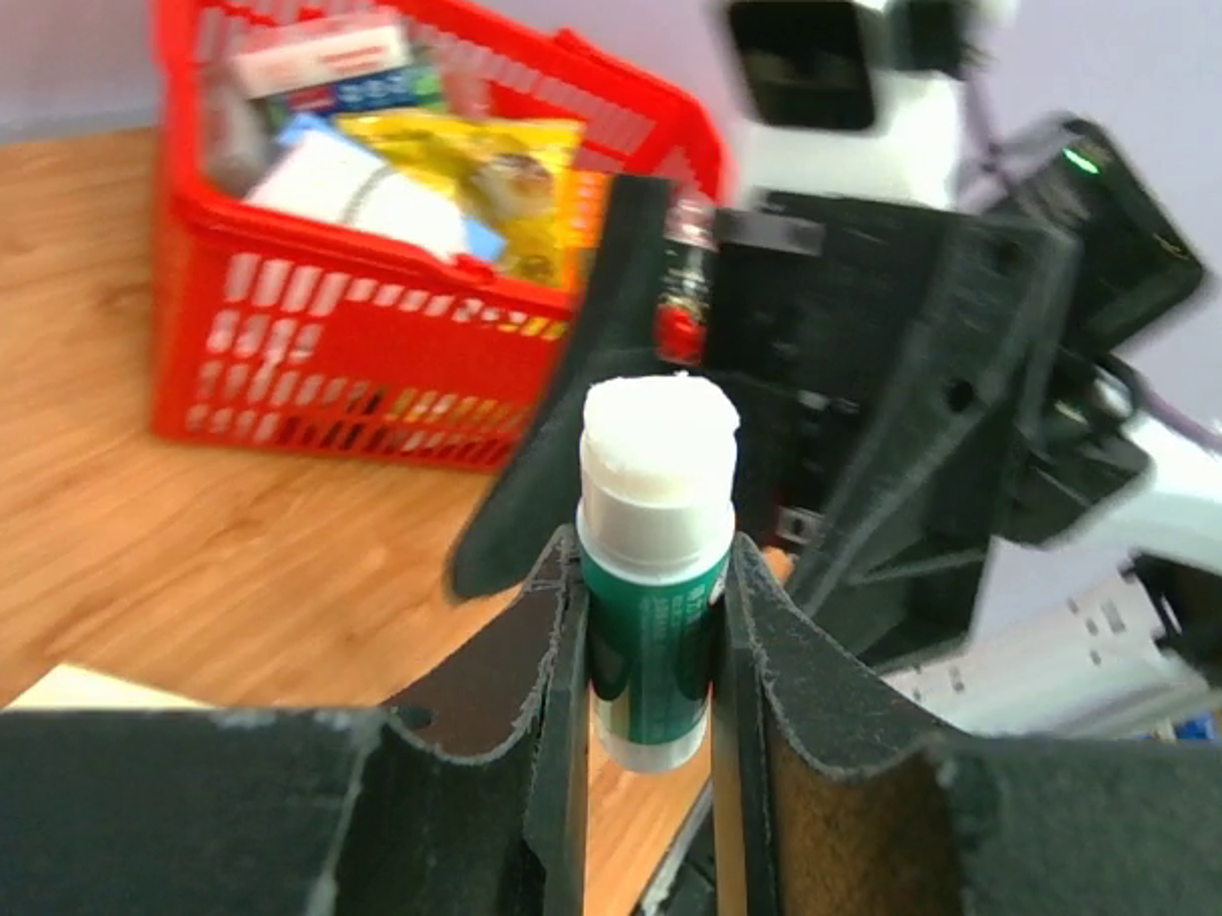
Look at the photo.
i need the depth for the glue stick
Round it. 9cm.
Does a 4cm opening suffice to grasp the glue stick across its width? Yes.
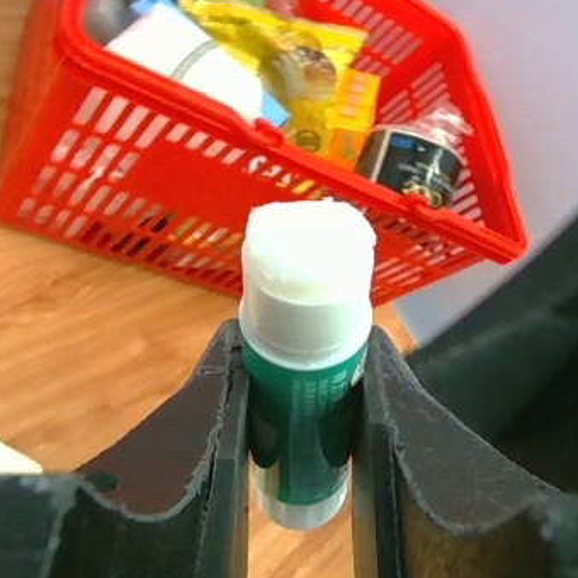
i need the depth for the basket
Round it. 55cm.
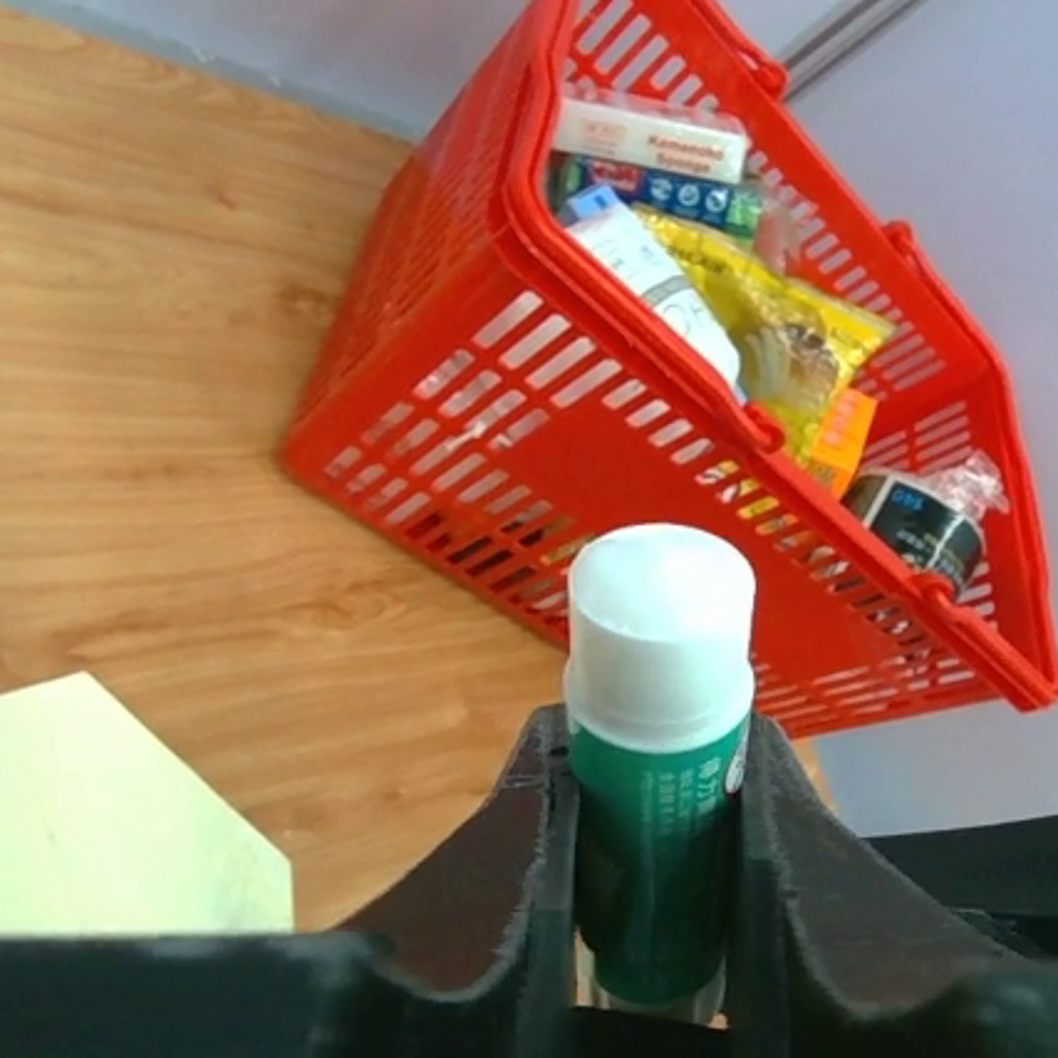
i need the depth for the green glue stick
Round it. 11cm.
